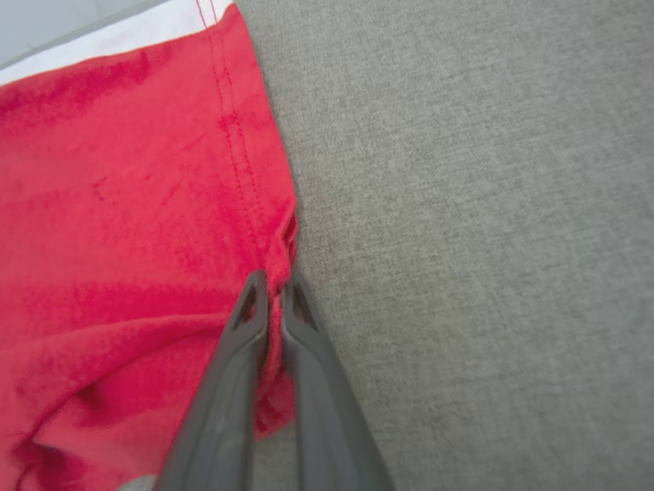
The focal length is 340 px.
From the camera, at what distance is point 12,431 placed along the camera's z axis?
0.082 meters

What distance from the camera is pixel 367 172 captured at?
0.109 meters

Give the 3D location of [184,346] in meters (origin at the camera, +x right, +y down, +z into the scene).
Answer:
(-0.041, 0.029, 0.092)

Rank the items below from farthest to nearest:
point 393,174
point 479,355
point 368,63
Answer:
point 368,63, point 393,174, point 479,355

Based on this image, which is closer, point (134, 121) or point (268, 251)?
point (268, 251)

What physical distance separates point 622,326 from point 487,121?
6.7cm

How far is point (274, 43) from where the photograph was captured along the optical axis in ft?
0.465

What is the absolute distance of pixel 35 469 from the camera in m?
0.083

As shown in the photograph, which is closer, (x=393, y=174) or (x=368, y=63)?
(x=393, y=174)

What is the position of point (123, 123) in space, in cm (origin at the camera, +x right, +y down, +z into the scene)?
(-8.1, -4.9, 12.3)

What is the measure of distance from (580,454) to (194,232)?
0.377ft

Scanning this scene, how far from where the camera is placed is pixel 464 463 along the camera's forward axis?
0.265 ft

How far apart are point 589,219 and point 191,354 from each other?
0.115m

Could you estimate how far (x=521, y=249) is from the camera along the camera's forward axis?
0.095 metres

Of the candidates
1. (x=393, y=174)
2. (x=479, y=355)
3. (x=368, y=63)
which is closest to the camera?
(x=479, y=355)

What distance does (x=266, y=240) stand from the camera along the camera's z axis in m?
0.101

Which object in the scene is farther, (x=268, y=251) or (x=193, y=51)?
(x=193, y=51)

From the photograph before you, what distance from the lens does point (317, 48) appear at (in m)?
0.136

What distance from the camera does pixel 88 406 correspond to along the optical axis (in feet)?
0.283

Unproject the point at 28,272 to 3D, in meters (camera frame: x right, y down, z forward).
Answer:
(-0.103, 0.009, 0.102)

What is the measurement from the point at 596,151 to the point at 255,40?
0.134 m

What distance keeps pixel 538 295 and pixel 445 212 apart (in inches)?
1.24

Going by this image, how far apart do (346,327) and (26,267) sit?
0.111 m
